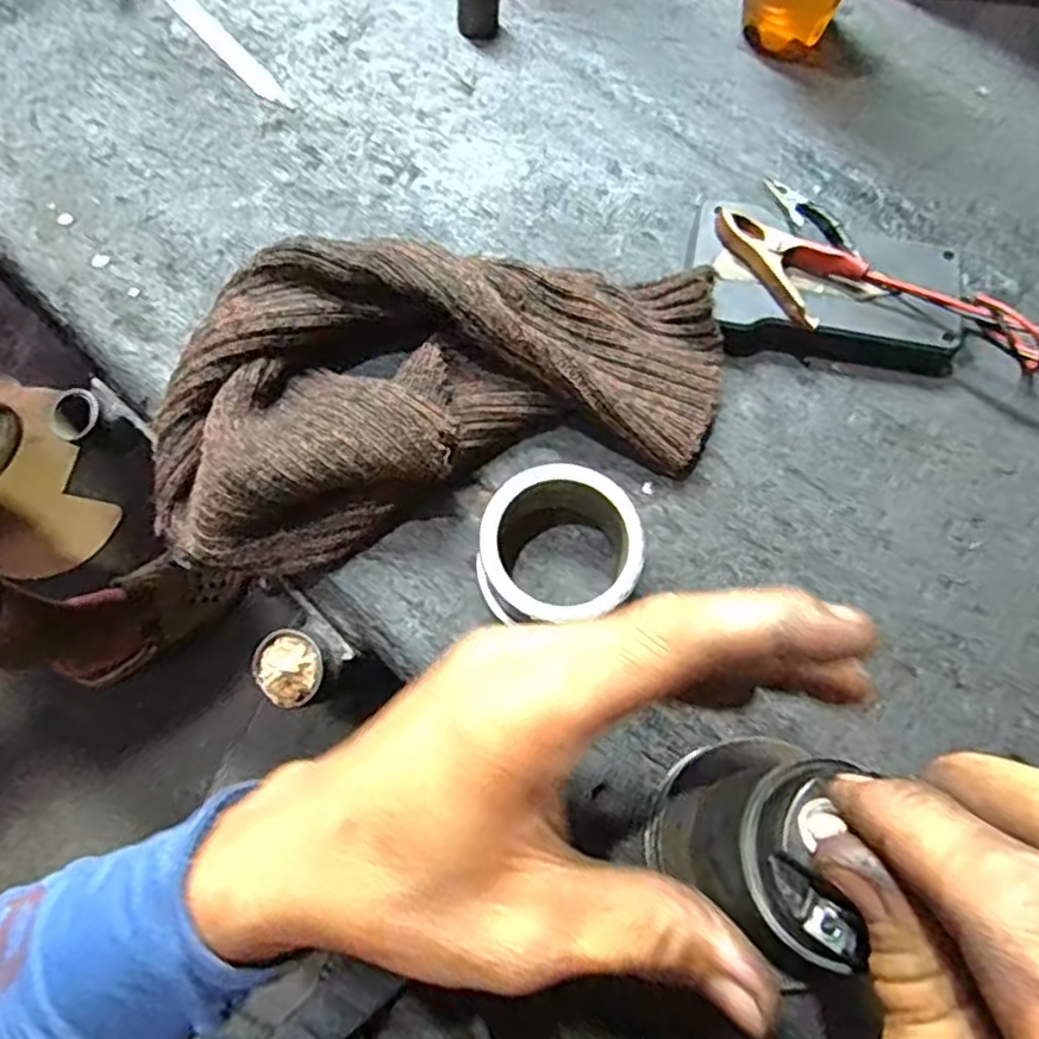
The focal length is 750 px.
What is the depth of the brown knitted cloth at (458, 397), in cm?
31.4
